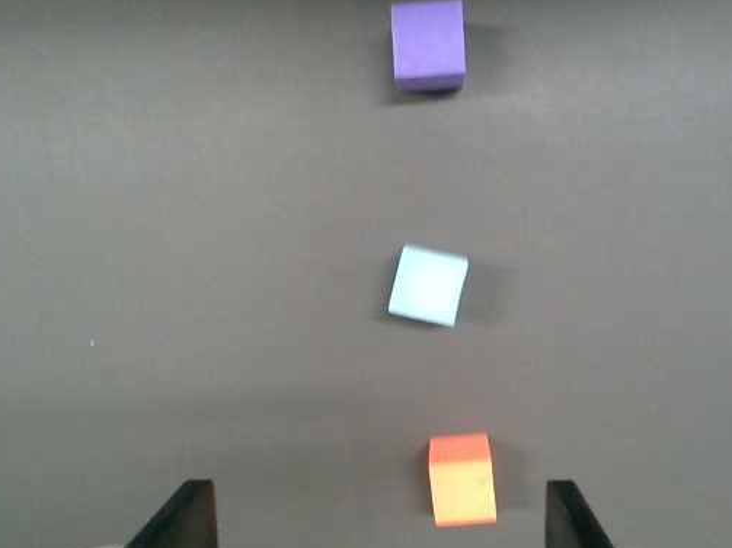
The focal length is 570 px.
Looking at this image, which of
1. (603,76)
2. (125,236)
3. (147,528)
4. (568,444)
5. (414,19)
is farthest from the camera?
(125,236)

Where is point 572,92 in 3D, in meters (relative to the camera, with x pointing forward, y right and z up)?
(0.530, 0.197, 0.173)

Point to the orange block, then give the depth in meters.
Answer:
(462,478), 0.524 meters

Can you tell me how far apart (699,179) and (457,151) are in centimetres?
23.3

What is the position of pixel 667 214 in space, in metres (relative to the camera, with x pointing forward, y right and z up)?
(0.528, 0.292, 0.058)

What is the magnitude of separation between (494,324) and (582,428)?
0.143 meters

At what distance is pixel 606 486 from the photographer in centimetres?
56.2

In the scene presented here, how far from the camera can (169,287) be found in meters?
0.605

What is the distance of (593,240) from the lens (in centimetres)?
54.0

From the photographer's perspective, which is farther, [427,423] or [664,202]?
[427,423]

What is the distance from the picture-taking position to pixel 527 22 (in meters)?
0.530

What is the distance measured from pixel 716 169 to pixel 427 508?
1.478ft

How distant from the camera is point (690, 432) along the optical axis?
545mm

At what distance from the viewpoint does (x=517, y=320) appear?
22.00 inches

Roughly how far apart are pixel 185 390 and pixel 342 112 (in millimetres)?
336

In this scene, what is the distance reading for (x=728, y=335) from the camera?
530 mm

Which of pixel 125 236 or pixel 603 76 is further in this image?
pixel 125 236

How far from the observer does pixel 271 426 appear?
0.606 metres
